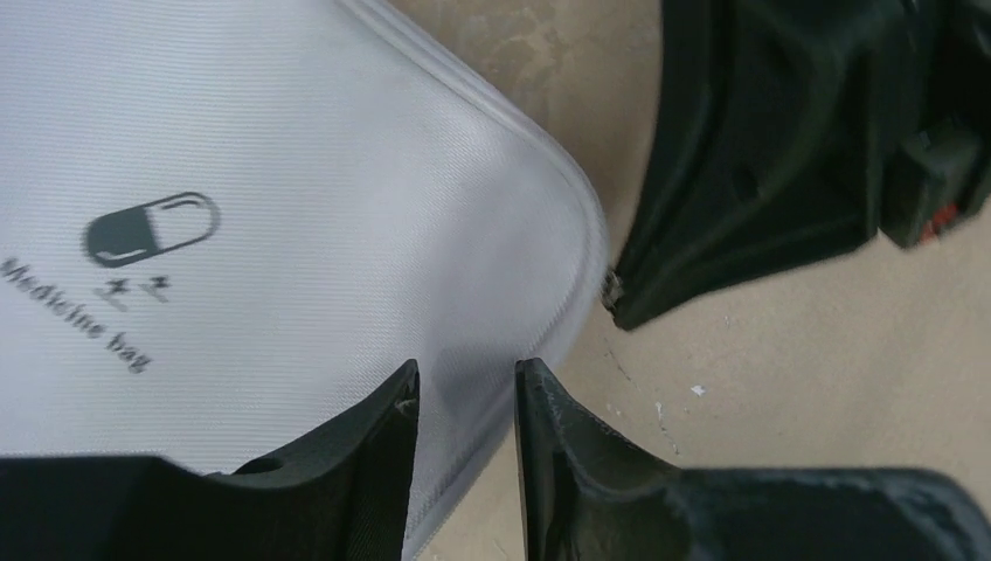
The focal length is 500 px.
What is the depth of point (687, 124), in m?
0.120
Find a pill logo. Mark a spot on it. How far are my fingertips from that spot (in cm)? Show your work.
Where the fingertips would meet: pixel (476, 370), depth: about 14.8 cm
Pill logo: pixel (146, 230), depth: about 15.7 cm
Forward = object depth - fingertip depth = 15.7 - 14.8 = 0.9 cm
Right of the fingertips: about -10.5 cm
Down from the fingertips: about -4.2 cm
Total distance = sqrt(forward^2 + right^2 + down^2) = sqrt(0.9^2 + (-10.5)^2 + (-4.2)^2) = 11.3 cm
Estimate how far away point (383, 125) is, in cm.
15.8
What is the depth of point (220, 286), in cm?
15.7
